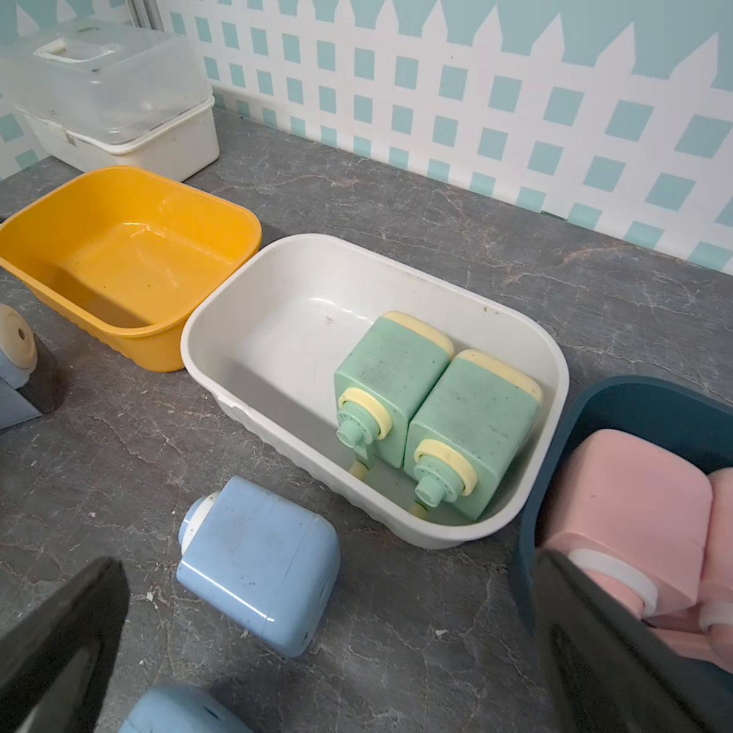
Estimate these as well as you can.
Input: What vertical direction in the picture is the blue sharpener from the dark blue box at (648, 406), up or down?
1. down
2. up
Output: 1.
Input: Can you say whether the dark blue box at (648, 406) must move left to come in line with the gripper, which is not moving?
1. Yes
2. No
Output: 1.
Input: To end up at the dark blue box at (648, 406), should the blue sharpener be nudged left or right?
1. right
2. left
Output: 1.
